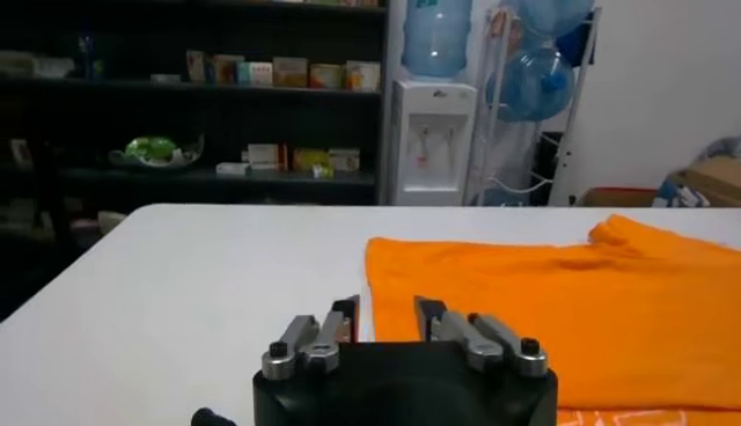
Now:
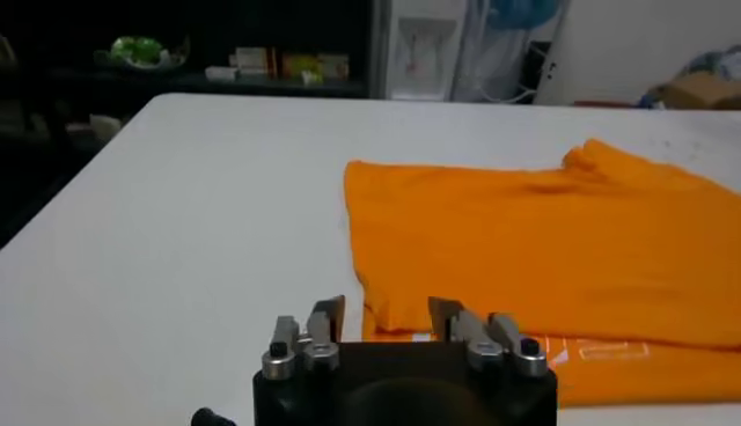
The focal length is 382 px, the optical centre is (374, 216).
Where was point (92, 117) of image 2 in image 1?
[100, 213]
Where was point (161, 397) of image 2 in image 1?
out of view
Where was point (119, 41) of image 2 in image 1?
[135, 142]
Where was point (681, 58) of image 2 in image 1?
[696, 144]
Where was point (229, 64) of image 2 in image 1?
[241, 159]
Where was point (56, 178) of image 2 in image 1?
[53, 277]
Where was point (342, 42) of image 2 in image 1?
[353, 137]
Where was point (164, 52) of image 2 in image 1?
[177, 151]
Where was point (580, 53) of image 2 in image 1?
[593, 142]
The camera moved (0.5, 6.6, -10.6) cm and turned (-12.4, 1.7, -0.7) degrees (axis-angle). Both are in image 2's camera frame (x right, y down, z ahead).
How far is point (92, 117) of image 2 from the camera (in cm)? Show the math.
In image 1: (100, 213)
Lens distortion: small
With the camera's turn undone = (100, 213) rotated by (12.4, -1.7, 0.7) degrees = (75, 124)
Parallax in x = 75 − 92 = -17 px
Pixels from centre = 75 − 374 = -299 px
Depth = (focal length × move right − pixels from centre × move ahead) / parallax = (382 × 0.5 − (-299) × (-10.6)) / (-17) = (191 − 3169.4) / (-17) = -2978.4 / (-17) = 175.2 cm
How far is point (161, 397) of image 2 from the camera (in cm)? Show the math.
In image 1: out of view, so can't triangulate
Depth ≈ 24.5 cm
